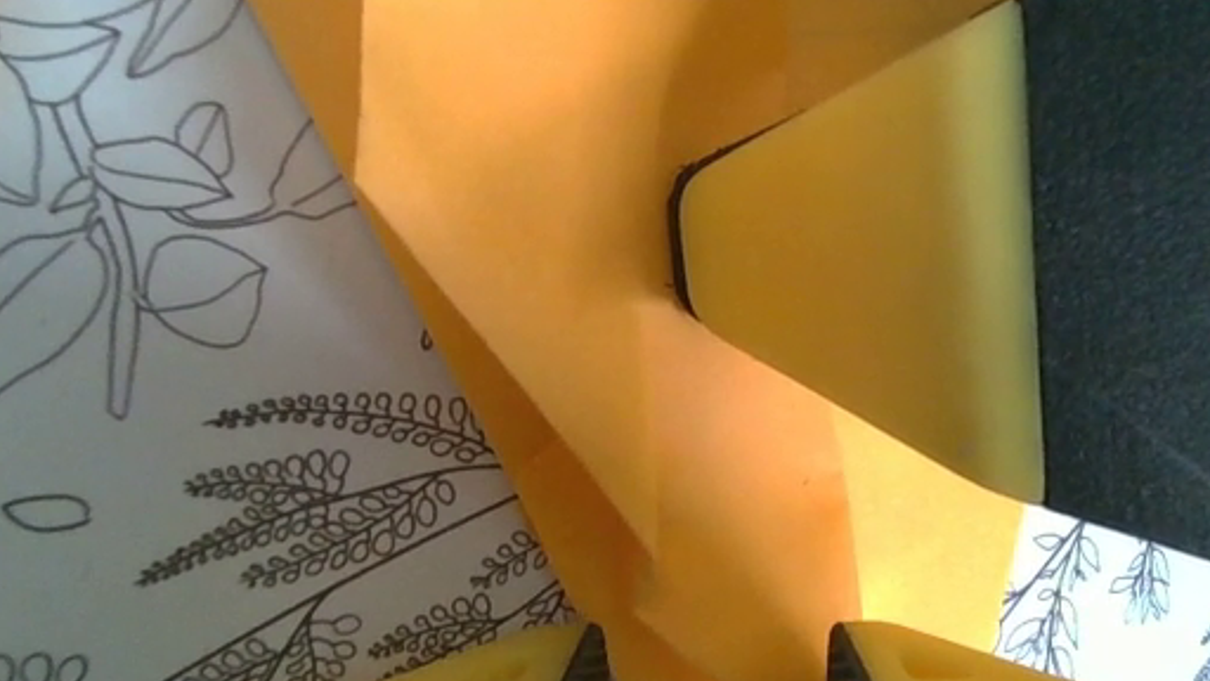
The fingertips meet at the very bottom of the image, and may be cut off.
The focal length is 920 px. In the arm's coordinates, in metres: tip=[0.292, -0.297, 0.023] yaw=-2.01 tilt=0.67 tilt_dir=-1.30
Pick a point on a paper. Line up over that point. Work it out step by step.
Paper: pixel (577, 112)
Going straight down, the gripper lands at: (689, 643)
Offset right in the image ≈ -0.013 m
Offset up in the image ≈ 0.055 m
Image right, in the arm's axes = (cos(yaw), sin(yaw)) = (cos(-2.01), sin(-2.01)) = (-0.425, -0.905)
Image up, in the arm's axes = (-sin(yaw), cos(yaw)) = (0.905, -0.425)
Move = offset right * image right + offset up * image up = -0.013 * (-0.425, -0.905) + 0.055 * (0.905, -0.425) = (0.055, -0.012) m
Target = tip + move = (0.292, -0.297) + (0.055, -0.012) = (0.347, -0.309) m
Distance to move = sqrt(0.055^2 + (-0.012)^2) = 0.056 m
Lined up to begin with (within 0.02 m)? 0.056 >= 0.02, so no
